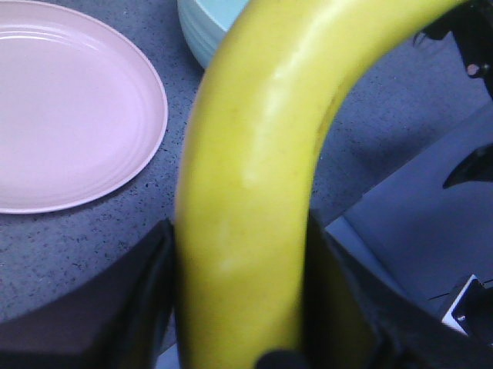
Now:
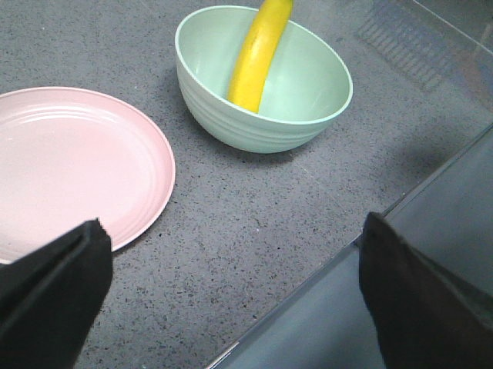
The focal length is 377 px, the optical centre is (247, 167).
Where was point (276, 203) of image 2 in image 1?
hidden
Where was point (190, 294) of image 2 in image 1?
hidden
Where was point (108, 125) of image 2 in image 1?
[92, 54]
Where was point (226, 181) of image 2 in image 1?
hidden
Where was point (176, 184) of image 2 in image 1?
[166, 130]
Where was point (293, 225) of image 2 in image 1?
hidden
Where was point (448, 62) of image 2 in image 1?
hidden
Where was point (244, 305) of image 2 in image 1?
hidden
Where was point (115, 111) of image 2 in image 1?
[100, 38]
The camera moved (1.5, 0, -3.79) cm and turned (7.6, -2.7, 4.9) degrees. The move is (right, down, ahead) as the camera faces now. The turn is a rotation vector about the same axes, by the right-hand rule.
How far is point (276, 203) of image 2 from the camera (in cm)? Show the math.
Same point in image 1: hidden, so can't triangulate
Depth ≈ 40.7 cm
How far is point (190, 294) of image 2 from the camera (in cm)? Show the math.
Same point in image 1: hidden, so can't triangulate
Depth ≈ 31.8 cm
